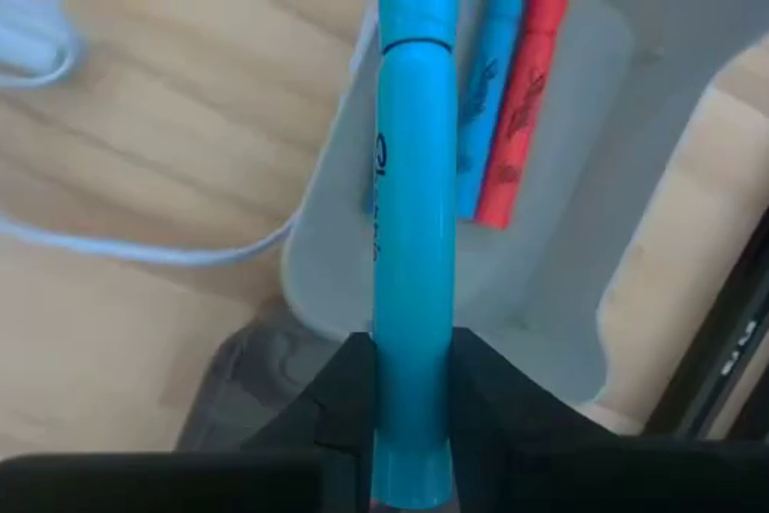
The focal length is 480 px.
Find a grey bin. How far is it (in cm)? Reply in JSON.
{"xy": [643, 52], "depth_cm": 23.3}
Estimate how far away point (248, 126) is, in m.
0.236
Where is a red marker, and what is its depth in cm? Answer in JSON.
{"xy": [498, 215], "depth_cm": 23.4}
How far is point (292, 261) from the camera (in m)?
0.169
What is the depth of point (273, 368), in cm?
18.0
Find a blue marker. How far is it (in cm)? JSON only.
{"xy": [415, 146], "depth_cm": 9.1}
